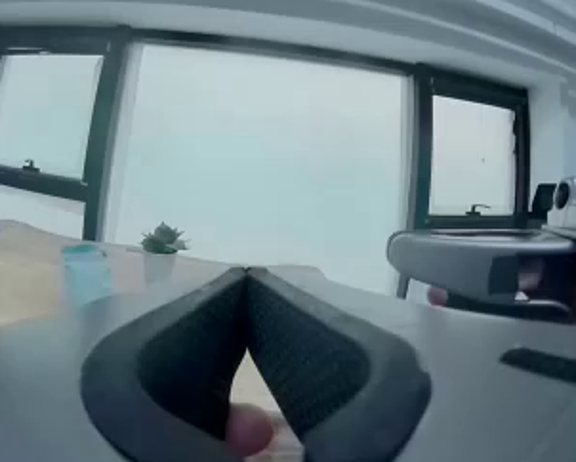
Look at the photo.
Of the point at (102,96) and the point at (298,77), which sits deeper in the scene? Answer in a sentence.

The point at (298,77) is more distant.

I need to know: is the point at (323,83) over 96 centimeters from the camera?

yes

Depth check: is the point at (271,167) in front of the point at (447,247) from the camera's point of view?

no

